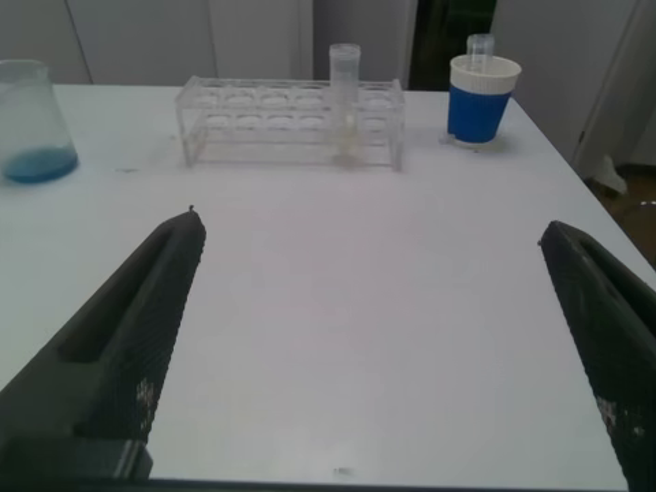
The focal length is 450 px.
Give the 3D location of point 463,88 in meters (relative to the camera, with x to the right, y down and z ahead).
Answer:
(0.153, -0.176, 0.495)

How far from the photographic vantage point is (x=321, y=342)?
30.7cm

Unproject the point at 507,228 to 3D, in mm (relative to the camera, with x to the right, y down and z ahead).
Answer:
(167, -16, 407)

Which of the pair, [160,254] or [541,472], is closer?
[160,254]

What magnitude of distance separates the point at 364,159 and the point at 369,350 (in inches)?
10.38

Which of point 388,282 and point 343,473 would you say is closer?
point 343,473

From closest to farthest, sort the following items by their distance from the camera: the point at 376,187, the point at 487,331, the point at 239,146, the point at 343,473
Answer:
the point at 343,473 → the point at 487,331 → the point at 376,187 → the point at 239,146

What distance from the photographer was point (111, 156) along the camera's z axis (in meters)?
0.51

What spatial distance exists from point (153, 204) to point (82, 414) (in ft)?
1.31

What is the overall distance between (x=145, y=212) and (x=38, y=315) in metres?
0.14

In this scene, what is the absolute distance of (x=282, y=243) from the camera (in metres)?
0.39

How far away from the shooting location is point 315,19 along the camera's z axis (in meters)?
1.22

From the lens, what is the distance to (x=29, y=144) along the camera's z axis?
0.44 metres

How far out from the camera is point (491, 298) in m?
0.34

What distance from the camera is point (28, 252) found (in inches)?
14.97

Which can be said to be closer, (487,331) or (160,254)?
(160,254)

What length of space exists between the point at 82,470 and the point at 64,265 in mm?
359

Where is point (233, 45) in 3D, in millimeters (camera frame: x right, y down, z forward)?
(-271, -572, 1275)

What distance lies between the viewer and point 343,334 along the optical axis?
0.31m

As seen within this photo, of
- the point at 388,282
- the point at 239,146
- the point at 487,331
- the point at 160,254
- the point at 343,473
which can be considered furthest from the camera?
the point at 239,146

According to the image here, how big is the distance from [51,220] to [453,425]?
0.39 metres

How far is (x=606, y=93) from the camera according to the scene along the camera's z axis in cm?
145.7

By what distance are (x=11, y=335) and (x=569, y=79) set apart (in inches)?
65.80
